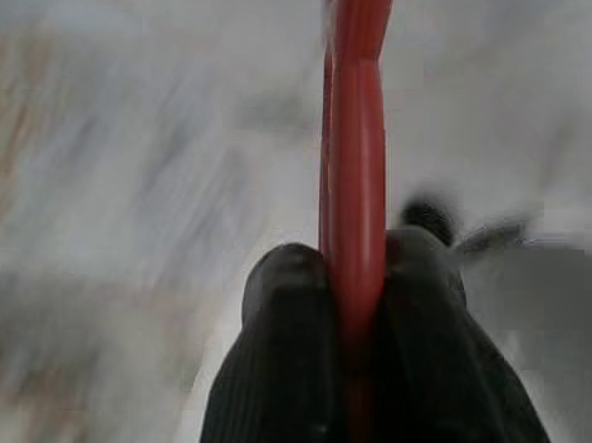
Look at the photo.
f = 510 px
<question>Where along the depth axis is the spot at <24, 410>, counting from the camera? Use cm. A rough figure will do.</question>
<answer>80 centimeters</answer>
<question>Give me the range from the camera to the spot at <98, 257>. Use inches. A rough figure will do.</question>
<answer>29 inches</answer>
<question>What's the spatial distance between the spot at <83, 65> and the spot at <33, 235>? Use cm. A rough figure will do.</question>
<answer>26 centimeters</answer>
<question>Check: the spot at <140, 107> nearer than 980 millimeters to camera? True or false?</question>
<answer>true</answer>
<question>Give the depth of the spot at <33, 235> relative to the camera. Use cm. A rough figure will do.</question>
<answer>76 centimeters</answer>
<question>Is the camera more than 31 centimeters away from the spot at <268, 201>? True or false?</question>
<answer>true</answer>
